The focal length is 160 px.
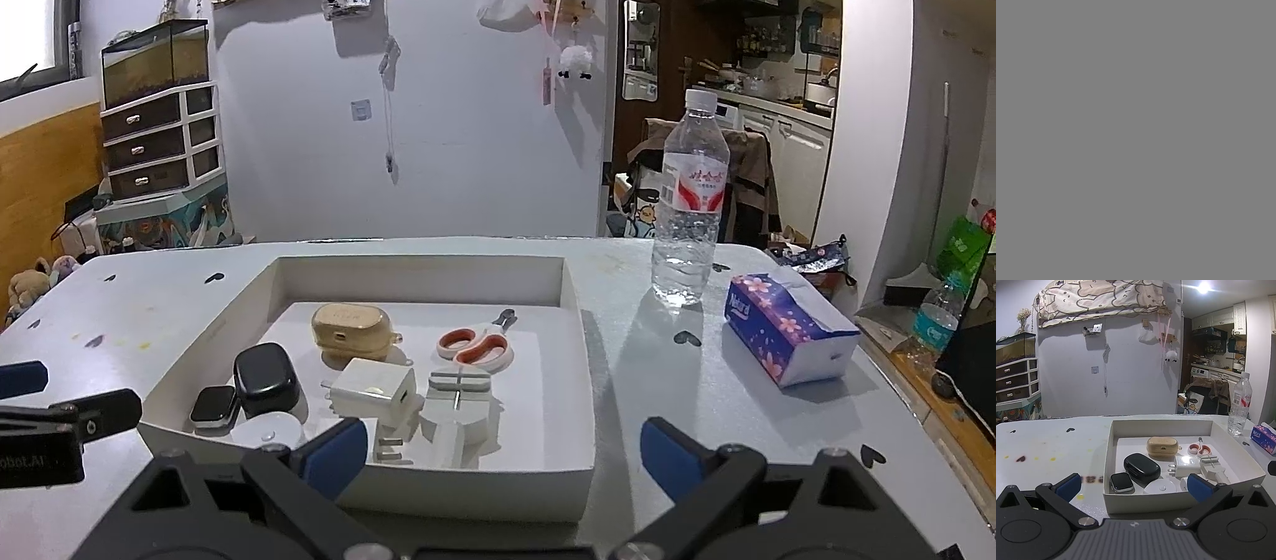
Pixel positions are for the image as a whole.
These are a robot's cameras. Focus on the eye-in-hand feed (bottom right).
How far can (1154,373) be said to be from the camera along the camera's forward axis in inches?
47.89

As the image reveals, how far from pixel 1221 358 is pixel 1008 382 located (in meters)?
3.279

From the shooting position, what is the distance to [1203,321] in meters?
2.459

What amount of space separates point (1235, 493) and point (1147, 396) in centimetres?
122.7

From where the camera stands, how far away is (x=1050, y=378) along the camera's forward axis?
3.681ft

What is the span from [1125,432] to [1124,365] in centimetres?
84.4

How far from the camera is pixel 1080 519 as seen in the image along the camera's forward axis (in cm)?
5.6

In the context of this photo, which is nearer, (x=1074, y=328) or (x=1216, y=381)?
(x=1074, y=328)

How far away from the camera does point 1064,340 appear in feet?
3.362

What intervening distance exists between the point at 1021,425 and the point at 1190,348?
134.63 inches

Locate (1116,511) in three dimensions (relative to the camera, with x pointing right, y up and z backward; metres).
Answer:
(-0.030, -0.144, -0.222)

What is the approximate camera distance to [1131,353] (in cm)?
113.7

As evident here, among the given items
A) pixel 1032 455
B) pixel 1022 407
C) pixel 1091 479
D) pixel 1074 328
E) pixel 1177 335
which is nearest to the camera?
pixel 1091 479

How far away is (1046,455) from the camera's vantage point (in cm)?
36.1

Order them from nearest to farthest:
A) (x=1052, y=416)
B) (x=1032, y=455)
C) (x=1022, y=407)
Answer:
(x=1032, y=455), (x=1022, y=407), (x=1052, y=416)

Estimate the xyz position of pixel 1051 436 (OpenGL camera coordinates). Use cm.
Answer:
(-26.8, -4.7, -45.5)

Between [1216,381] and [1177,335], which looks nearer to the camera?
[1177,335]

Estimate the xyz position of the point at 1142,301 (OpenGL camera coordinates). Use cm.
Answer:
(5.5, 87.9, -95.1)

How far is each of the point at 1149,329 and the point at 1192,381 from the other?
53.8cm

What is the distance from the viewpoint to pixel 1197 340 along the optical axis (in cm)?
302.3

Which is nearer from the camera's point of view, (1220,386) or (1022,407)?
(1022,407)

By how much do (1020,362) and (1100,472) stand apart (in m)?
1.020

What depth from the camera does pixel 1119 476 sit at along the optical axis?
11.44 inches
